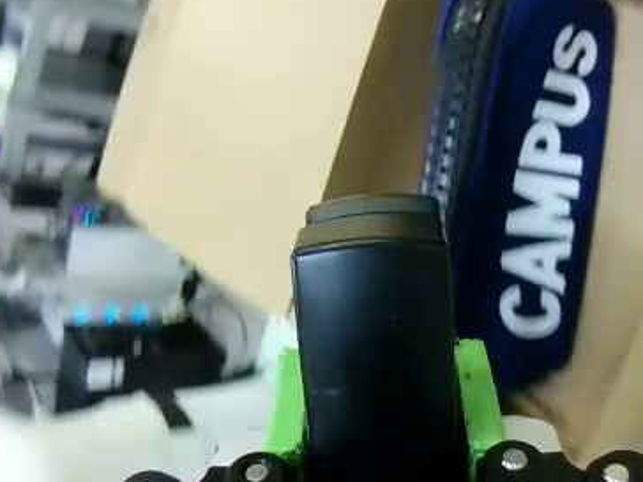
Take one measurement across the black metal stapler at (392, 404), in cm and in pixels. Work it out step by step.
Real span ≈ 2.8 cm
Endpoints: (304, 410), (458, 400)
Span in the image = √((458 − 304)² + (410 − 400)²) = 154 px
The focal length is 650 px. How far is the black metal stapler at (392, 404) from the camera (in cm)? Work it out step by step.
Distance = focal length × real span ÷ span in the image = 650 × 2.8 ÷ 154 = 11.8 cm
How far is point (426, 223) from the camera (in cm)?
11.8
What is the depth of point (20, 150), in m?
1.716
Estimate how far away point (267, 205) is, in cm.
35.9
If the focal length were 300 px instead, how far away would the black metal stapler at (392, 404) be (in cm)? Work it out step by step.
Distance = focal length × real span ÷ span in the image = 300 × 2.8 ÷ 154 = 5.5 cm
